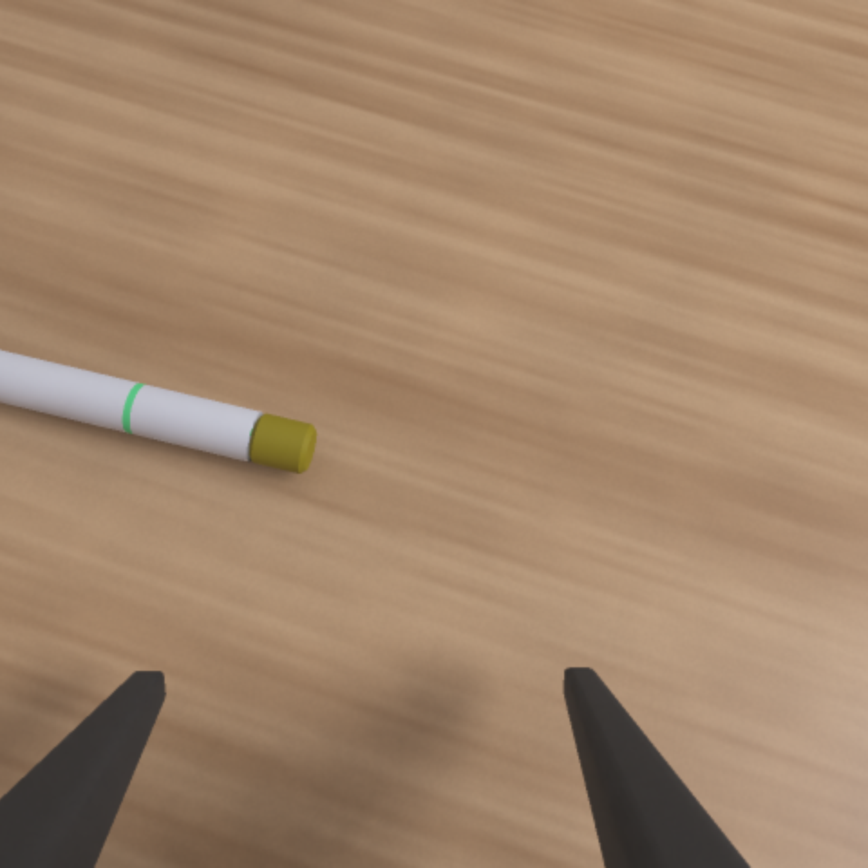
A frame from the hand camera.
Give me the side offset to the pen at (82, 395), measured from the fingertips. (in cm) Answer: Left: 5.9 cm.
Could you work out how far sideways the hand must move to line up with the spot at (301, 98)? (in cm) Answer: Left: 2.0 cm.
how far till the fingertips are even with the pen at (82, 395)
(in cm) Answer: Approximately 4.2 cm.
